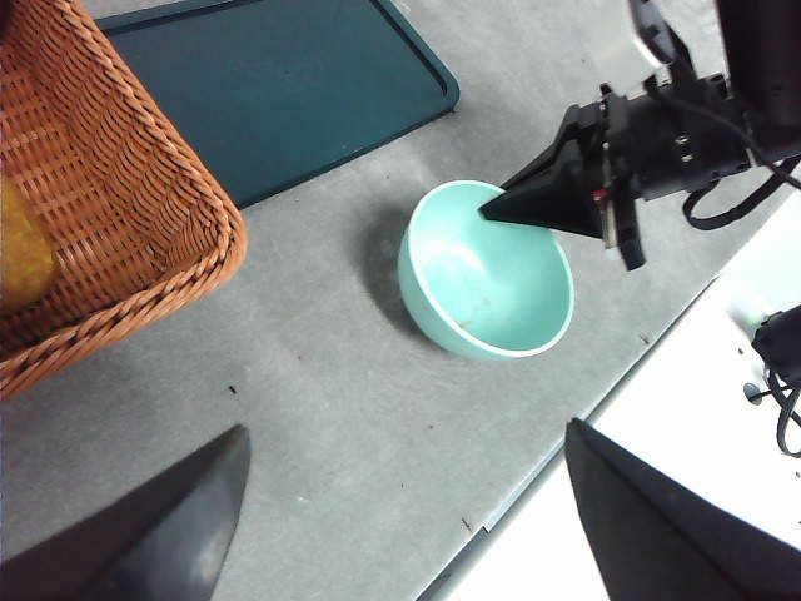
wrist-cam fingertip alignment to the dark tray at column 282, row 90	left by 10 centimeters, up by 7 centimeters
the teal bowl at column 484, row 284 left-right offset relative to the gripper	right by 5 centimeters
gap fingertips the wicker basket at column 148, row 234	26 centimeters
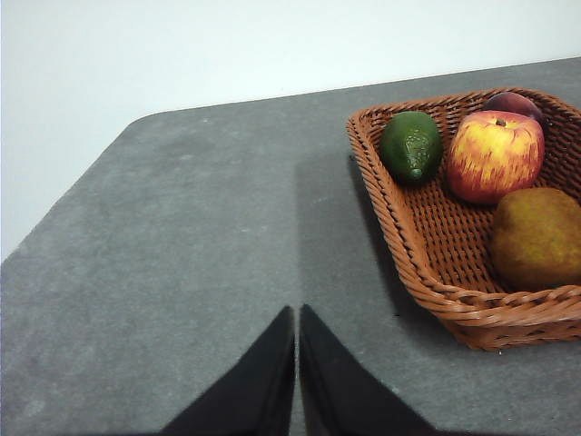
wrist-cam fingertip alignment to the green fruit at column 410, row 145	right by 10 centimeters, up by 1 centimeter
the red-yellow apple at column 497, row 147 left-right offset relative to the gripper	right by 14 centimeters
